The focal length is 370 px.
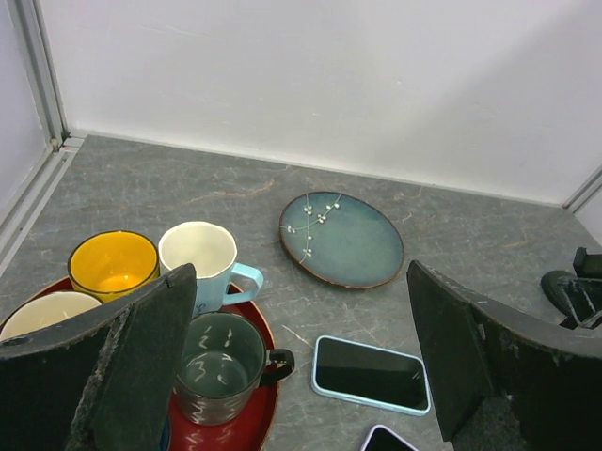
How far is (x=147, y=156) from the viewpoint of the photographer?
663mm

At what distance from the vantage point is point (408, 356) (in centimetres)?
49.3

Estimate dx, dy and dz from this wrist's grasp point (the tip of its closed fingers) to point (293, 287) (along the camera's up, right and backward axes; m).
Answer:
(-0.070, -0.018, -0.387)

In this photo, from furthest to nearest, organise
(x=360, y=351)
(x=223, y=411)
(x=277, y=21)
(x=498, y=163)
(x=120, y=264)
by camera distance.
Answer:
(x=498, y=163) → (x=277, y=21) → (x=360, y=351) → (x=120, y=264) → (x=223, y=411)

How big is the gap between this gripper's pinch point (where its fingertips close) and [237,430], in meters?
0.311

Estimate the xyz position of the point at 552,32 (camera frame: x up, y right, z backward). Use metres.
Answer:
(0.345, 0.437, -0.647)

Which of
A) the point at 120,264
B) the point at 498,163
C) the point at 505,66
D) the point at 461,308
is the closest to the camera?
the point at 461,308

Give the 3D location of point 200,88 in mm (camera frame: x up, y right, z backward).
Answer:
(249, -190, -661)

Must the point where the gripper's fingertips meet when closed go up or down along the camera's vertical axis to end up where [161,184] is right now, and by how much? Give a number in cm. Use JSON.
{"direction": "up", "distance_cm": 9.0}

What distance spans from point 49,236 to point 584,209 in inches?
45.06

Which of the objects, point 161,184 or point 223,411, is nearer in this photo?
point 223,411

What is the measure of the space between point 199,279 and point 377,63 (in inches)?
20.00

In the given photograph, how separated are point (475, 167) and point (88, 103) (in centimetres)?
81.1

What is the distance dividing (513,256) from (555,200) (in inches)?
13.91

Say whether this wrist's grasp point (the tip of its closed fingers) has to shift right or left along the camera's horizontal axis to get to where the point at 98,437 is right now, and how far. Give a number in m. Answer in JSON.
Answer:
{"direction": "left", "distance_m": 0.044}

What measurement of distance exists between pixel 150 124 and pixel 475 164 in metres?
0.701

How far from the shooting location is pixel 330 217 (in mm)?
652

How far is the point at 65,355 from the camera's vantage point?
7.0 centimetres

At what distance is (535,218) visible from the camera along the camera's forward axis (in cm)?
84.7

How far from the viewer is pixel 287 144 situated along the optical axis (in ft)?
2.487

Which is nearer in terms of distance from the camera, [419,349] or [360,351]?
[360,351]

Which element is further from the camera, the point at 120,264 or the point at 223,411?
the point at 120,264

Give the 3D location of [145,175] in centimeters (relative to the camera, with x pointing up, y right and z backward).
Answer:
(8.8, -27.5, -62.7)

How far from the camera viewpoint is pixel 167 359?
120 mm

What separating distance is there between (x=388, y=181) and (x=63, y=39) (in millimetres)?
640

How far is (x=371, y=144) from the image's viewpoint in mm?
778

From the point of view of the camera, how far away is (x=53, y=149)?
0.644 metres
